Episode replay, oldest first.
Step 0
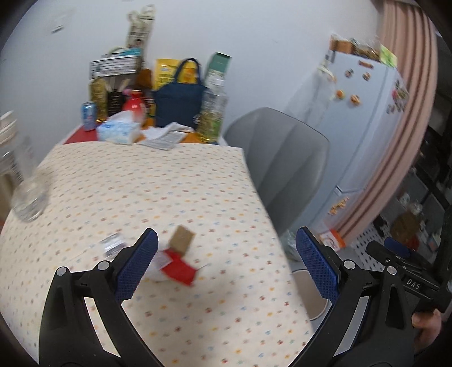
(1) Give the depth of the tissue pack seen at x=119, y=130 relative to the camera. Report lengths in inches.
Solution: 17.8 inches
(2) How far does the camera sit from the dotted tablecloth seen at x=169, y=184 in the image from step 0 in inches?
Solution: 15.7 inches
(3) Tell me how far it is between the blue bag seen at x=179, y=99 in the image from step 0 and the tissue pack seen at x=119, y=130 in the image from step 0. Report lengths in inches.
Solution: 9.9 inches
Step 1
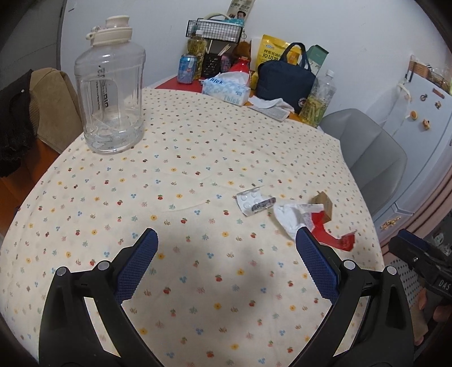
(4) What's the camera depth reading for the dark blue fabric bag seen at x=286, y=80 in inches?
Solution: 21.3 inches
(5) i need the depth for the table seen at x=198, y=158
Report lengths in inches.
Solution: 11.4 inches
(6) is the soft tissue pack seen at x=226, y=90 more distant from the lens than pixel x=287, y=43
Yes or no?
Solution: No
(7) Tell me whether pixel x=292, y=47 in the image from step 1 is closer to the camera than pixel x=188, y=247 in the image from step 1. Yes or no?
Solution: No
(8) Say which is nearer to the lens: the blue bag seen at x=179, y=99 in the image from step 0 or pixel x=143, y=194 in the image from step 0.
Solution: Pixel x=143, y=194 in the image from step 0
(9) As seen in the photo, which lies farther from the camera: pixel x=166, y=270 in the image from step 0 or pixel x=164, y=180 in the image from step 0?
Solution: Pixel x=164, y=180 in the image from step 0
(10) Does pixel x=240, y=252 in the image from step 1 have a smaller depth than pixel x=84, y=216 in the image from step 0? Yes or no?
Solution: Yes
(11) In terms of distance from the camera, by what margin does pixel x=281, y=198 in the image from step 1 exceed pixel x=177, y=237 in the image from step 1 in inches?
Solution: 3.2 inches
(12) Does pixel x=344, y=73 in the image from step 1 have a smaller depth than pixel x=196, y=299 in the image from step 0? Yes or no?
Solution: No
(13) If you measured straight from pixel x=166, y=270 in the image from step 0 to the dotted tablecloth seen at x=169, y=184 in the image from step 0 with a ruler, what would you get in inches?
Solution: 8.7 inches
